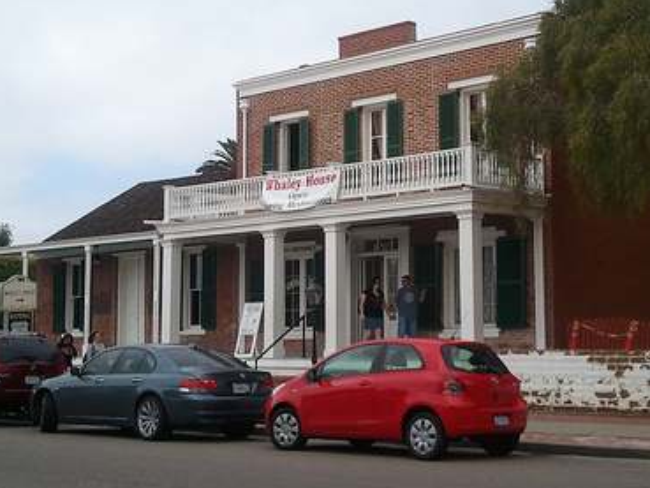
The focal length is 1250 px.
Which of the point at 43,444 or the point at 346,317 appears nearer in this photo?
the point at 43,444

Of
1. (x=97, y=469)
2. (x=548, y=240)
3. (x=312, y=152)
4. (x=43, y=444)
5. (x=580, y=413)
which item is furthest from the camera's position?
(x=312, y=152)

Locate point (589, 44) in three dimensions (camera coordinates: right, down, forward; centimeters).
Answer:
(446, -336, 2081)

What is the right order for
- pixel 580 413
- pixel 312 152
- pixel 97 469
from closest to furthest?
pixel 97 469 → pixel 580 413 → pixel 312 152

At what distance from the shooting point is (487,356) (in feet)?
51.9

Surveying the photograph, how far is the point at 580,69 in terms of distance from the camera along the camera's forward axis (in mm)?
21012

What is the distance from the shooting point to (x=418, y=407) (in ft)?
50.5

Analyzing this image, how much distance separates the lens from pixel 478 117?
2391 cm

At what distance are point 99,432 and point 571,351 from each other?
26.4 ft

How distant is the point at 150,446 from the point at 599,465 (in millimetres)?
6269

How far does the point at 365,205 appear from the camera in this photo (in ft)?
84.4

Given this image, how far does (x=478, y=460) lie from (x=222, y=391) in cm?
451

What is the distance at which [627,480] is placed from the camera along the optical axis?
13082 millimetres

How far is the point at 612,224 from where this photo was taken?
1060 inches

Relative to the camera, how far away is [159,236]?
102 feet

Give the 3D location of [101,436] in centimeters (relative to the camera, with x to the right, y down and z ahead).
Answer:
(-344, 296, 1980)

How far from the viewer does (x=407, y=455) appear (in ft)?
53.3

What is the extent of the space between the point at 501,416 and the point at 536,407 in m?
6.60

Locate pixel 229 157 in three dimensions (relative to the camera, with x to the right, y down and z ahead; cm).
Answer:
(-436, -398, 5793)

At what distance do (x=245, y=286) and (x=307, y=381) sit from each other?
49.4 ft

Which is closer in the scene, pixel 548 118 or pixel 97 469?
pixel 97 469

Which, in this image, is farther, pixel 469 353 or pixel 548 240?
pixel 548 240

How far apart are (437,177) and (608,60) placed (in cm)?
567
